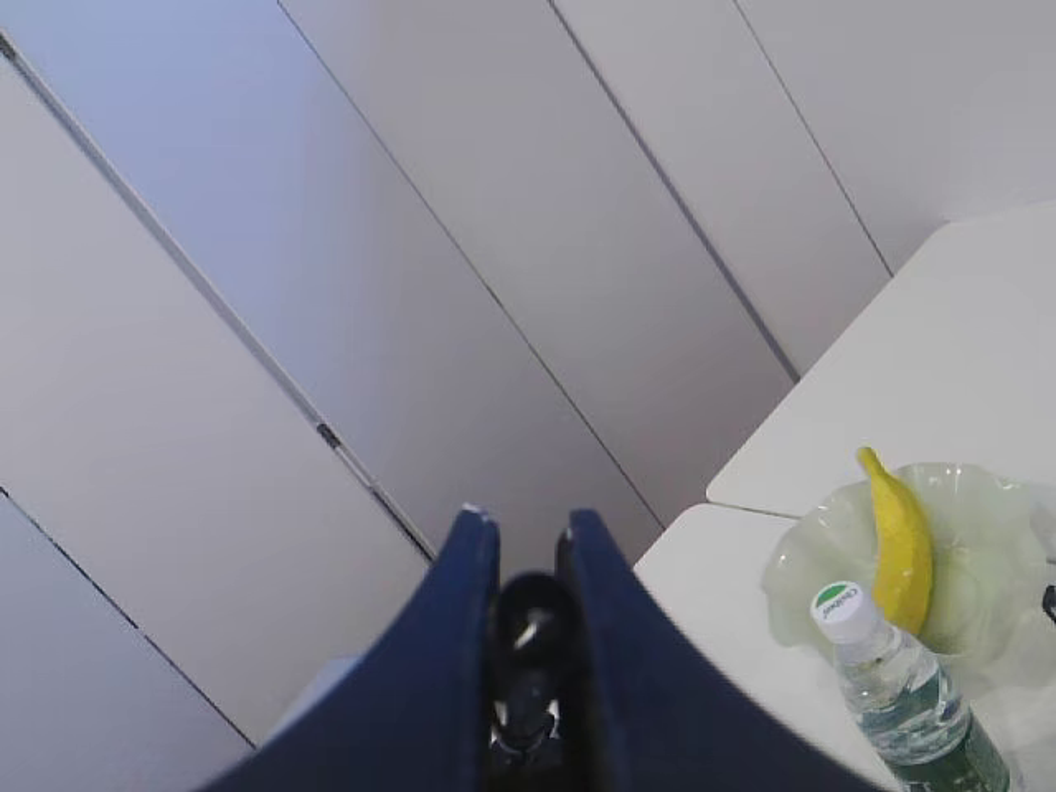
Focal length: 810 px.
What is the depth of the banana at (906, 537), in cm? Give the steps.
Actual size ≈ 4.2 cm
Opposite edges: (879, 541), (931, 535)
Size in the image = √((931 − 879)² + (541 − 535)²) = 52 px
Depth = focal length × actual size / size in the image = 810 × 4.2 / 52 = 65.4 cm
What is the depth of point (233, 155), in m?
1.274
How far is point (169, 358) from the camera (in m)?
1.231
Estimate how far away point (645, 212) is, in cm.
159.1
